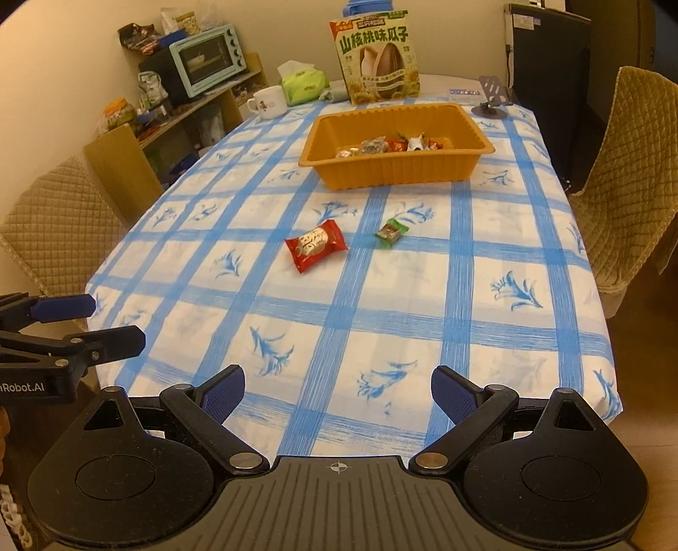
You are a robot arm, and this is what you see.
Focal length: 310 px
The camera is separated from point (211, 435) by 6 centimeters.
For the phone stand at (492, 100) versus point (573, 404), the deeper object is the phone stand at (492, 100).
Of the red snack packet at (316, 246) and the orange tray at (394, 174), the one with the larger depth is the orange tray.
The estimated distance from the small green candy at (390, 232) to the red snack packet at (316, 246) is 9 centimeters.
